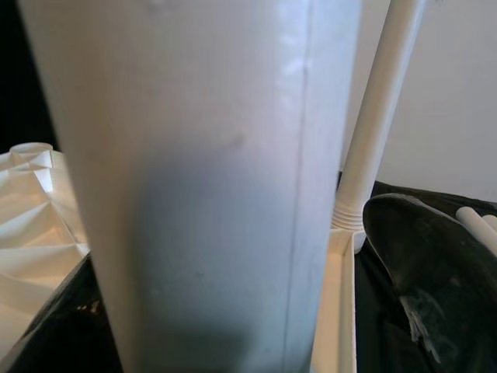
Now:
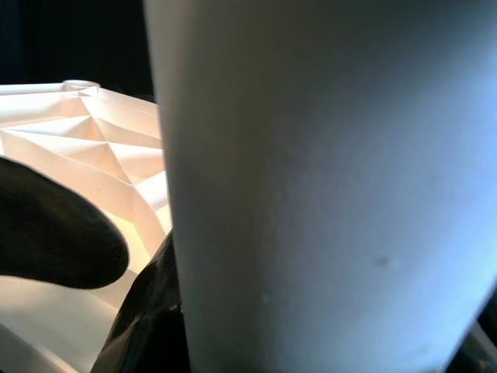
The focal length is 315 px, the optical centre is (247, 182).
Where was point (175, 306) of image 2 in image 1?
on the gripper
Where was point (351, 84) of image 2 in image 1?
out of view
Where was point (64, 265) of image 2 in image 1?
out of view
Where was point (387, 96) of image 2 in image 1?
out of view
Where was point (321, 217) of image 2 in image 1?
out of view
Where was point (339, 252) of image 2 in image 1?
out of view
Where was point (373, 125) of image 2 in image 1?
out of view
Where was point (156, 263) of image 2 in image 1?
on the gripper
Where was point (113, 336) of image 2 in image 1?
on the gripper
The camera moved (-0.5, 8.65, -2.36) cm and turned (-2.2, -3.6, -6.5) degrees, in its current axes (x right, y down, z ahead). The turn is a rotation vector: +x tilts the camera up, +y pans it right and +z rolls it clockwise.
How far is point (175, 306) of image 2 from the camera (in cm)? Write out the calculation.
Match in image 1: it moves with the camera, so can't triangulate
Estimated depth: about 6.4 cm
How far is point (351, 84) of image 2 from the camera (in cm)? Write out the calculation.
Match in image 1: out of view, so can't triangulate
Estimated depth: about 4.7 cm
